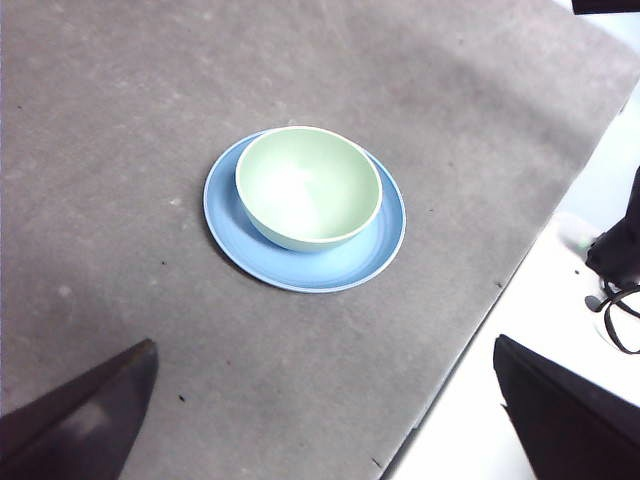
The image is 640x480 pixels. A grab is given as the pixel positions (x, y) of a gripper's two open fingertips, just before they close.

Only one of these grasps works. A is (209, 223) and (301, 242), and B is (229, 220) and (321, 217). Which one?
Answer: B

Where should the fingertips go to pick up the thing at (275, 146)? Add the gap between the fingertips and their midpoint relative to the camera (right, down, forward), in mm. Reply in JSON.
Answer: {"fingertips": [[227, 183], [310, 205]], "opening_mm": 84, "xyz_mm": [-58, -45, 451]}

